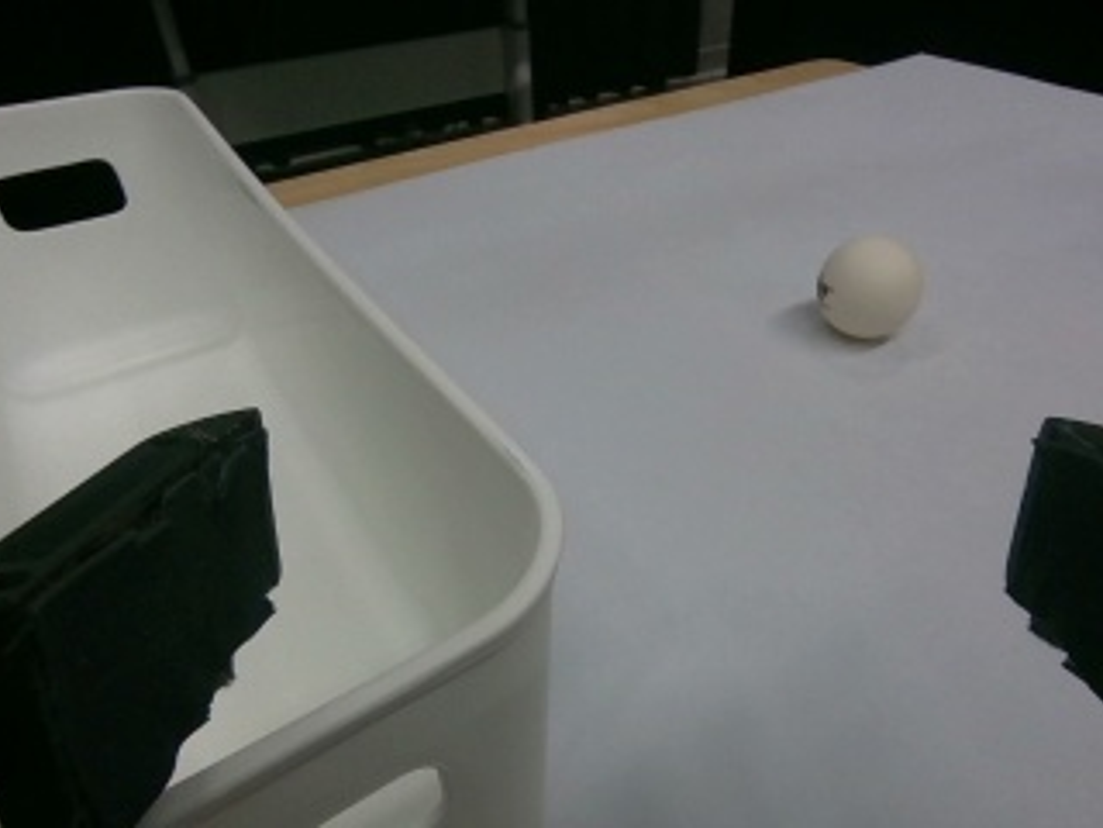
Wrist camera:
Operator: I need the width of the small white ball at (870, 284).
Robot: 3.9 cm
